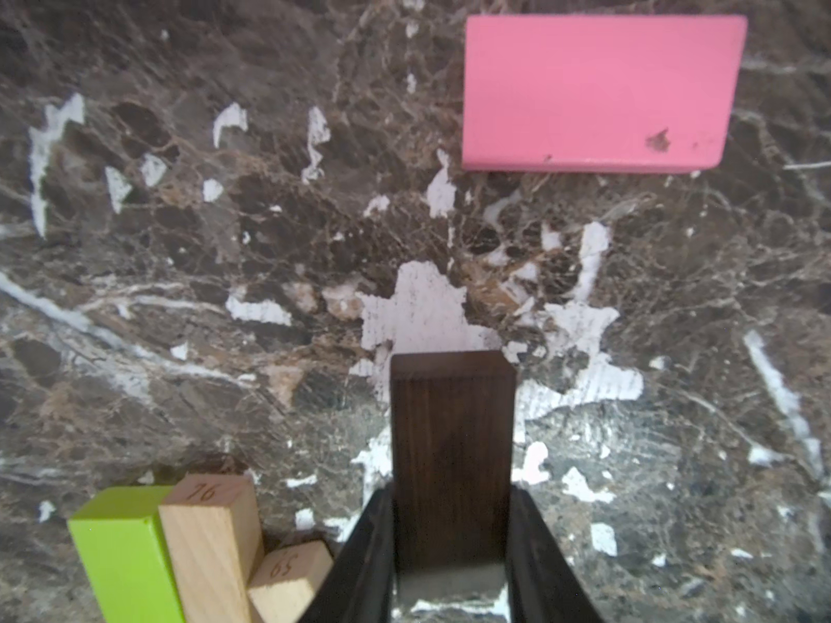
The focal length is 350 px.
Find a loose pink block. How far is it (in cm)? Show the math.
Position in the image: (600, 92)
Opposite edges: (464, 93), (734, 94)
Span in the image = √((734 − 464)² + (94 − 93)²) = 270 px
Physical span ≈ 6.0 cm
Distance from the camera = focal length × physical span / span in the image = 350 × 6.0 / 270 = 7.8 cm
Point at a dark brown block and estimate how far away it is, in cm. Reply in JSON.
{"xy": [451, 431], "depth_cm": 7.9}
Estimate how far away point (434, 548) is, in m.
0.08
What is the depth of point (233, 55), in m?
0.09
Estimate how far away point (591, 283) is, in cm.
10.4
